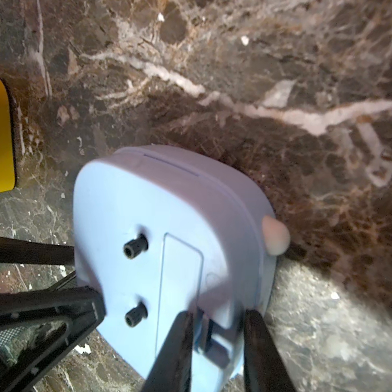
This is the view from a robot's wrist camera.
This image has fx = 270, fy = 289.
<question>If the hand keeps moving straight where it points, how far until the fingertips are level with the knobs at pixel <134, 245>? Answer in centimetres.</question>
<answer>1.3 cm more.</answer>
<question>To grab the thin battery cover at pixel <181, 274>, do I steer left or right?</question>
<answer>That's left.</answer>
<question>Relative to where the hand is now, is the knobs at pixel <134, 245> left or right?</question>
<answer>Left for the knobs at pixel <134, 245>.</answer>
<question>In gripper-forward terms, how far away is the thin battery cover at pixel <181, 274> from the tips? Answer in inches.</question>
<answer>I'd say 0.3 in.</answer>
